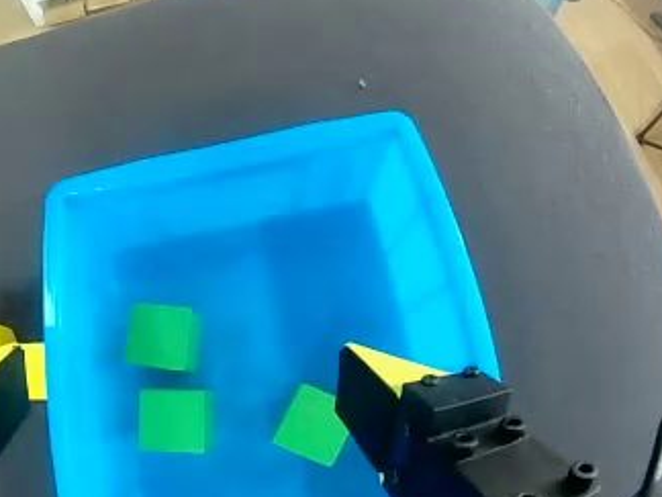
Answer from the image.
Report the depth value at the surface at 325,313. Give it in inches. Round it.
Somewhere near 9 inches.
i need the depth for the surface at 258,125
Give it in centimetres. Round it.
The surface at 258,125 sits about 26 centimetres away.
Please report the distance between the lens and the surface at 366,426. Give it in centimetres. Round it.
The surface at 366,426 sits about 10 centimetres away.
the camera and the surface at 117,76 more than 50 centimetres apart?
no
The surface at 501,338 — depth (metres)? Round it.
Approximately 0.23 metres.
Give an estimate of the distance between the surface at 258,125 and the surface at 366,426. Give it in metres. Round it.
Roughly 0.21 metres.
